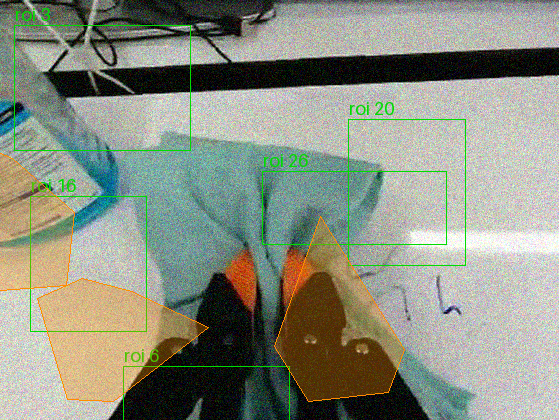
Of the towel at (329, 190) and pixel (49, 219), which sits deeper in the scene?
Pixel (49, 219) is further.

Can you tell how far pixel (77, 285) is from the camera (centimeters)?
It's about 22cm away.

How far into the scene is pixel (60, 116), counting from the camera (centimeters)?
About 18cm.

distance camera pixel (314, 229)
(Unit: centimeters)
17cm from the camera.

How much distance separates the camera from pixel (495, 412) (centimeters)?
18cm or so.

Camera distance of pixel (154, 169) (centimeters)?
18cm, roughly.

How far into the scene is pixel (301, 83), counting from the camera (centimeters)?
The depth is 29cm.

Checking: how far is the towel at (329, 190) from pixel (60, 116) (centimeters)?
I'd say 15cm.

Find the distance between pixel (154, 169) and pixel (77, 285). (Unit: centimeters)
Just about 10cm.

